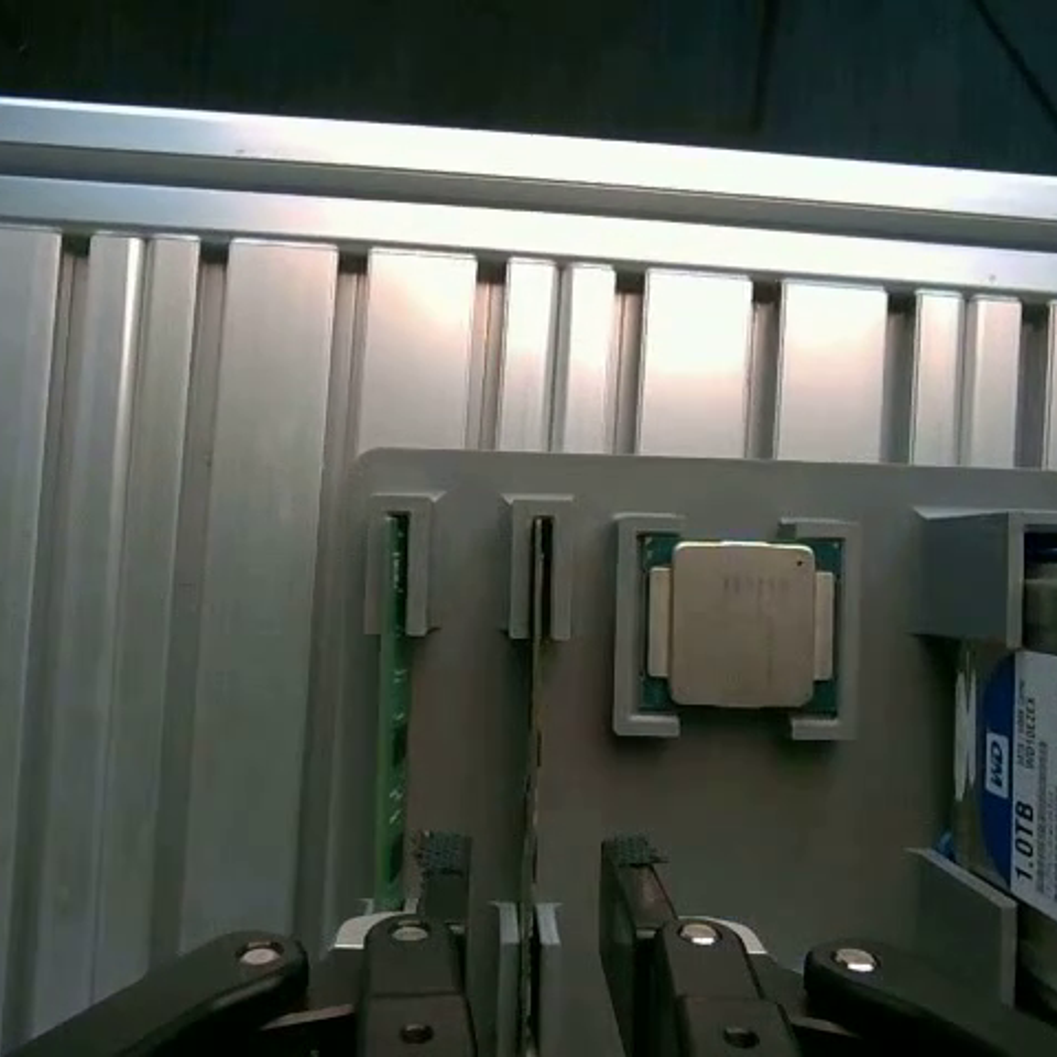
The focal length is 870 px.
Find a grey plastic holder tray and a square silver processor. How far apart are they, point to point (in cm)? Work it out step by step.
Grey plastic holder tray: at (782, 831), depth ≈ 24.0 cm
Square silver processor: at (743, 595), depth ≈ 22.7 cm
Gap across the image ≈ 6.8 cm
Depth gap = 24.0 - 22.7 = 1.3 cm
Total distance = sqrt(gap across the image^2 + depth gap^2) = sqrt(6.8^2 + 1.3^2) = 6.9 cm
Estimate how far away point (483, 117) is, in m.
1.116
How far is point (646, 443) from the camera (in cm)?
24.8
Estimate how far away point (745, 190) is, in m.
0.251
